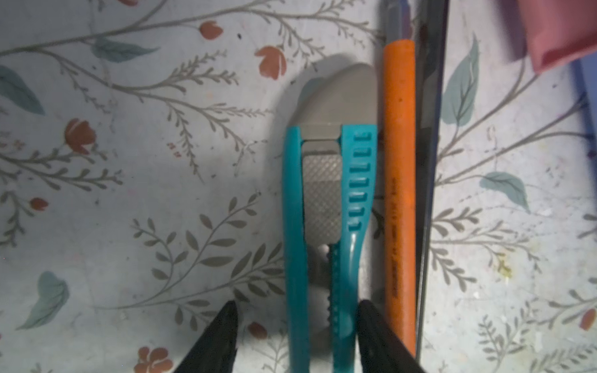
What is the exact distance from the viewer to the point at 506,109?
9.3 centimetres

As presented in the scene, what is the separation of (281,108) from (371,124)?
0.034 meters

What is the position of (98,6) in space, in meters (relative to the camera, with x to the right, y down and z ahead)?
(-0.071, -0.060, 0.079)

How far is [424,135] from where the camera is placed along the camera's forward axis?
88 mm

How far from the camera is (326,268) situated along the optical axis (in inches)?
3.80

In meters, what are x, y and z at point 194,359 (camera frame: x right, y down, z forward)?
(-0.030, 0.046, 0.065)

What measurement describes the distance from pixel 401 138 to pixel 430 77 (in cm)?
2.6

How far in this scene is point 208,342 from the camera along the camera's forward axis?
71 millimetres

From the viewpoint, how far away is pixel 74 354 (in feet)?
0.316

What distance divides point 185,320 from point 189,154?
0.220ft

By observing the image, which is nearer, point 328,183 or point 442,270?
point 328,183

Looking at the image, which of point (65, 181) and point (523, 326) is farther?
point (523, 326)

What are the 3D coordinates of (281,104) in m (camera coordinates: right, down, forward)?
(-0.007, -0.030, 0.088)

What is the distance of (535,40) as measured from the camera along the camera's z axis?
0.080 meters

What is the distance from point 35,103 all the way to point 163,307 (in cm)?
8.8

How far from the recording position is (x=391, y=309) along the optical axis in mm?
89

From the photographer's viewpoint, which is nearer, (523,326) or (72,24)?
(72,24)

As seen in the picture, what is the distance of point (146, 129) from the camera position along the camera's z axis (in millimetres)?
86

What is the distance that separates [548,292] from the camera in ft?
0.348

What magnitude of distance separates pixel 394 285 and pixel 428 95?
0.228 feet

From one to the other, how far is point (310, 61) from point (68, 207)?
0.358 ft
